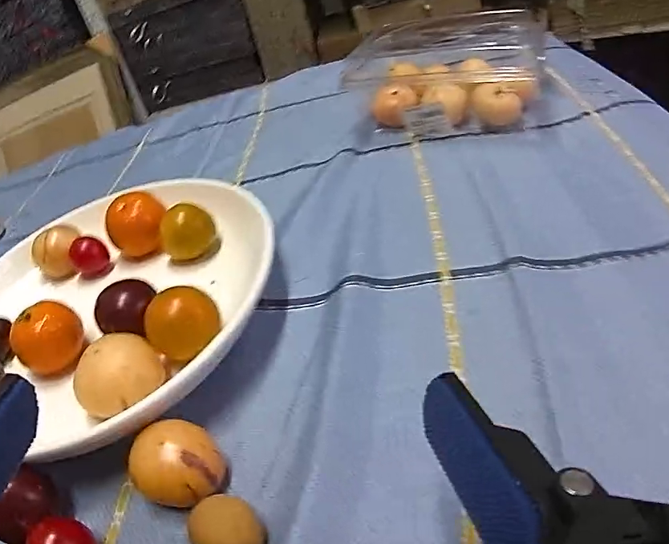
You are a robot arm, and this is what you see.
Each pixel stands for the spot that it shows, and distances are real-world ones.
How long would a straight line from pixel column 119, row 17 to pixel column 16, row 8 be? approx 407 mm
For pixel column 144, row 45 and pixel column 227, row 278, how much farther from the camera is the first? 952 mm farther.
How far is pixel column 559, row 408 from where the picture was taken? That's 186 mm.
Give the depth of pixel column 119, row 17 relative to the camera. Around 1187 mm.
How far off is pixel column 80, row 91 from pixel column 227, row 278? It's about 1241 mm.
